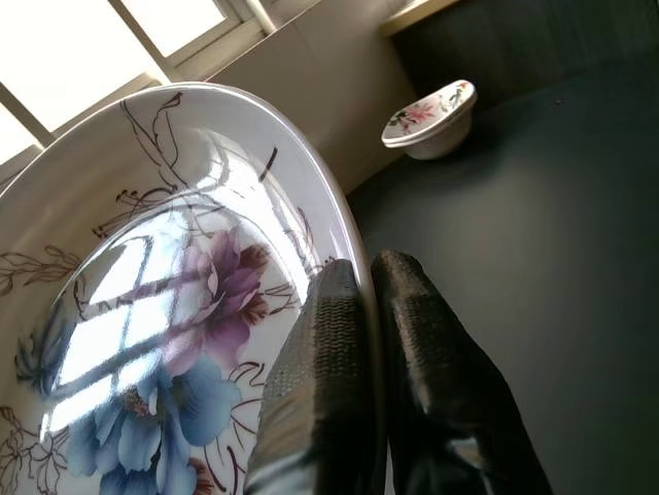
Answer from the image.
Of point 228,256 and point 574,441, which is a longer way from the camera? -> point 574,441
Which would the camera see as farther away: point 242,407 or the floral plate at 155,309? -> the floral plate at 155,309
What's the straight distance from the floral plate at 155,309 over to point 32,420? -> 66 mm
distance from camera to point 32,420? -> 152 mm
